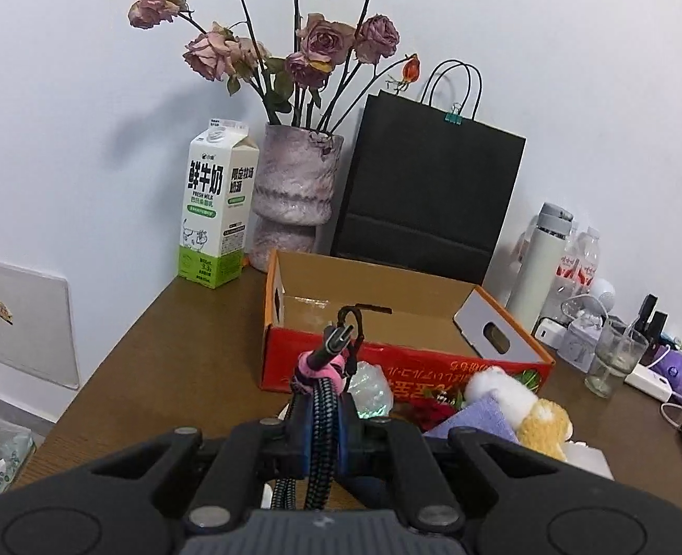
Query: Please tell me the depth of point (x=235, y=279) as seen from the camera. (in inches)
Result: 22.3 in from the camera.
Query: I need to know: is the open red cardboard box at (x=435, y=365) over 7 in from the camera? (Y/N)
Result: Y
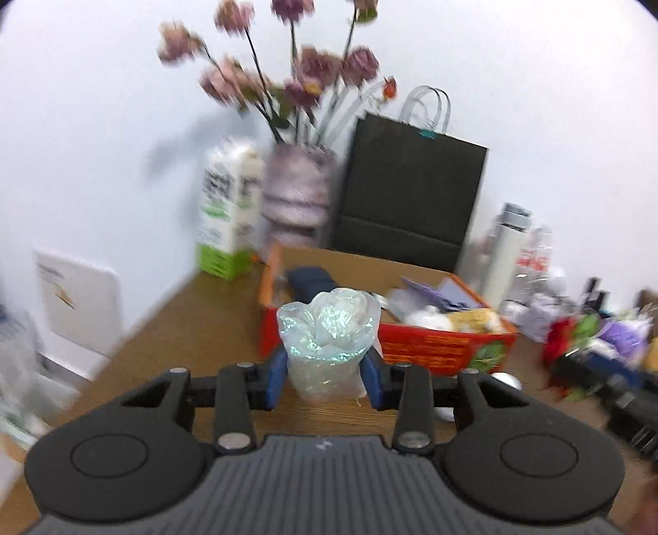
Query: Please tell me the depth of point (x=285, y=496) as seen from the camera. (in inches)
Result: 1.7 in from the camera.
Query: I need to know: is the table at (x=197, y=329) over 9 in from the camera? (Y/N)
Result: Y
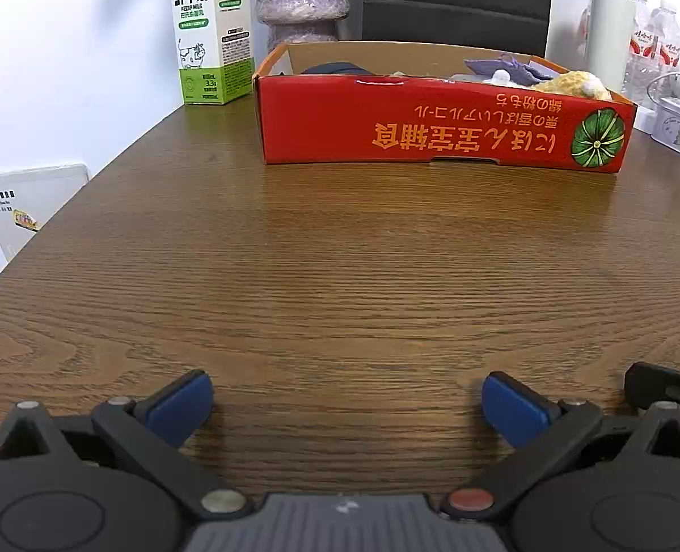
Query: Please tell me the depth of the bare wooden table at (x=383, y=263) as seen from the camera. (in inches)
Result: 8.5 in from the camera.
Query: I need to know: is point (x=188, y=499) over 1 in from the camera? (Y/N)
Result: Y
